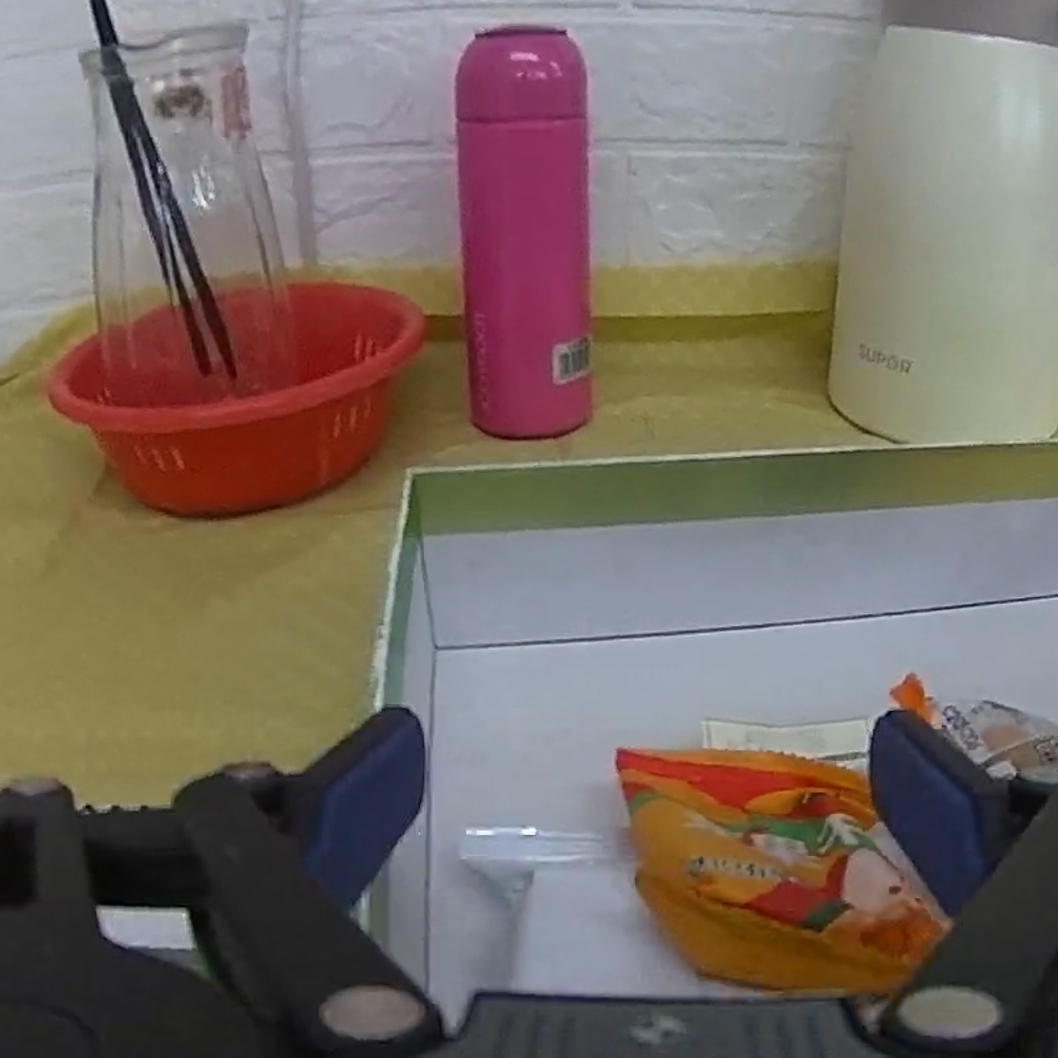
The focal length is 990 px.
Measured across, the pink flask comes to 6.0 cm.
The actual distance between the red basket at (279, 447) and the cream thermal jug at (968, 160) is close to 32.9 cm.
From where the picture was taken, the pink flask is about 40.7 cm away.
